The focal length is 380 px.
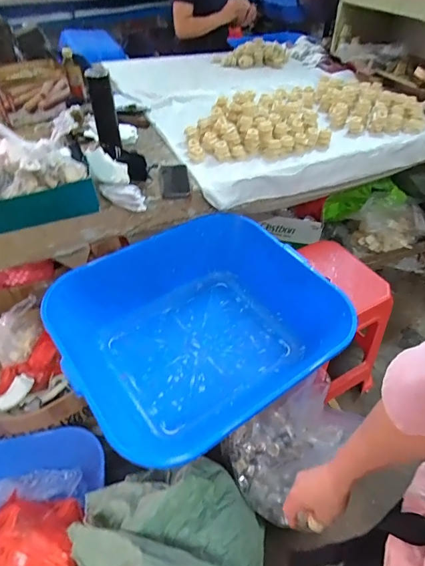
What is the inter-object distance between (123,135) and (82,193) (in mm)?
391

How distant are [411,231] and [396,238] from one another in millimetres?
83

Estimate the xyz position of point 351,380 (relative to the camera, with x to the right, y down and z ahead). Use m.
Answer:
(0.464, 0.324, 1.261)

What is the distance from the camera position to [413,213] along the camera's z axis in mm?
1785

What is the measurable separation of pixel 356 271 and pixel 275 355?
40.3 centimetres

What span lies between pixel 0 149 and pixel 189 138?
1.625 ft

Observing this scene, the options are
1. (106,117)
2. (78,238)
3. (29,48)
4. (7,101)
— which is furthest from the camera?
(29,48)

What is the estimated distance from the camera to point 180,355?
0.934 metres

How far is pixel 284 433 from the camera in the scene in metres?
1.078

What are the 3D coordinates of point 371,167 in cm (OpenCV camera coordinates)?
(52.3, -38.0, 125.5)

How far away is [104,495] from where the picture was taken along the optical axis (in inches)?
35.80

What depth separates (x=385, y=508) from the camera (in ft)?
3.379

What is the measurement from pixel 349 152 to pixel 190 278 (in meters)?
0.650

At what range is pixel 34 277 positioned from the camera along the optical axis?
1.232m

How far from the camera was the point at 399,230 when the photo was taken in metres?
1.800

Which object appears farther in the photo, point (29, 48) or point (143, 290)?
point (29, 48)

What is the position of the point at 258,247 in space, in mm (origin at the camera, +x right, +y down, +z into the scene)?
(126, -97, 1033)

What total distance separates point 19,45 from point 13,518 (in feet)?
4.651

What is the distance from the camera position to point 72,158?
2.811ft

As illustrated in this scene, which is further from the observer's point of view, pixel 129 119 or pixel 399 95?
pixel 399 95

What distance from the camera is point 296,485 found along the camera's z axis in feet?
1.659

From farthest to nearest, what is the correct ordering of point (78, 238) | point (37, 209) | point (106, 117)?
point (106, 117) → point (78, 238) → point (37, 209)

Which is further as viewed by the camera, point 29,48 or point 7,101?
point 29,48
